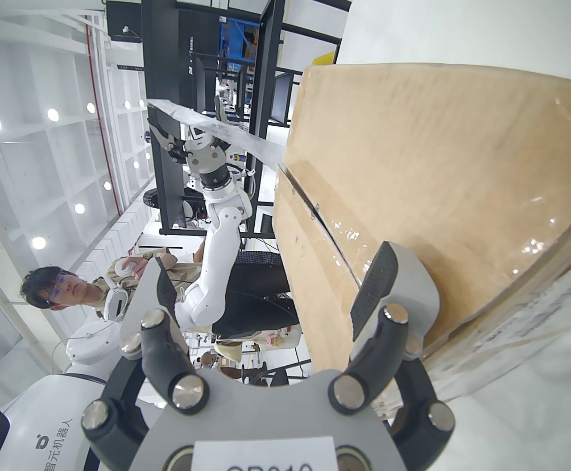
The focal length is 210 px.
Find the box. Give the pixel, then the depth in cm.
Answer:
[424, 157], 10.5 cm

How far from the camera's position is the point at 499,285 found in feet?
0.246

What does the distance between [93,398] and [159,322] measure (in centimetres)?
49.8

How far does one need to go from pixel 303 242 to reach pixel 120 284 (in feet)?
3.338

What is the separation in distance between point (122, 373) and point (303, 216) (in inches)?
7.20

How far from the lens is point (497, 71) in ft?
0.247

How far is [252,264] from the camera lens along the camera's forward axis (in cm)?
103.9

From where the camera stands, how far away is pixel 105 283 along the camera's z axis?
0.949 m

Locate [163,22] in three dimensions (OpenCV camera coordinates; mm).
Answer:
(-353, -650, 588)

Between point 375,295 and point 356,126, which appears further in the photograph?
point 356,126

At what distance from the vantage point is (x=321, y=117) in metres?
0.183

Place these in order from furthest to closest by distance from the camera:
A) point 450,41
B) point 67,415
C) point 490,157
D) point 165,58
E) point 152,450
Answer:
point 165,58
point 67,415
point 450,41
point 490,157
point 152,450

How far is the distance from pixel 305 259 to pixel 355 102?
155 millimetres

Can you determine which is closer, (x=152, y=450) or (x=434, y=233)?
(x=152, y=450)

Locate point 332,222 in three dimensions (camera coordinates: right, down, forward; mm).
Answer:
(39, -9, 163)

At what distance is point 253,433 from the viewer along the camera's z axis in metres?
0.054

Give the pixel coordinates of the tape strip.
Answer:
(215, 124)

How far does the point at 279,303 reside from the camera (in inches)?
41.17

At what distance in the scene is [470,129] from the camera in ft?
0.285
